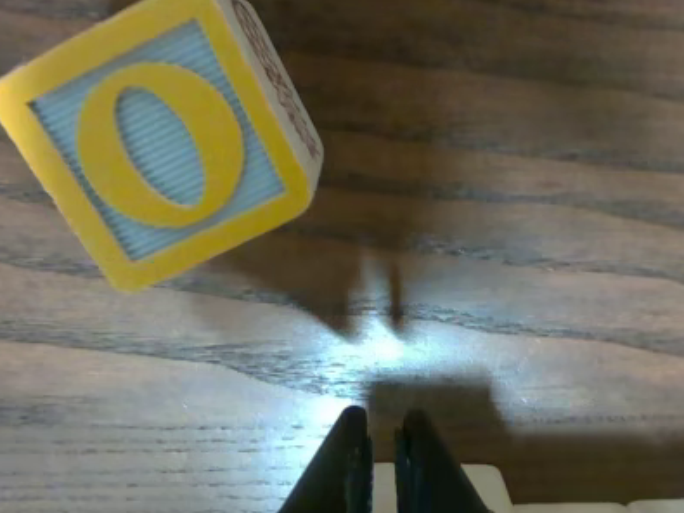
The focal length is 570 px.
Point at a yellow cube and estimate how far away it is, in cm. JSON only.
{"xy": [154, 118], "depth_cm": 6.6}
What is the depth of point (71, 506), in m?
0.120
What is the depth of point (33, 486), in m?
0.118
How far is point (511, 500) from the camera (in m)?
0.126
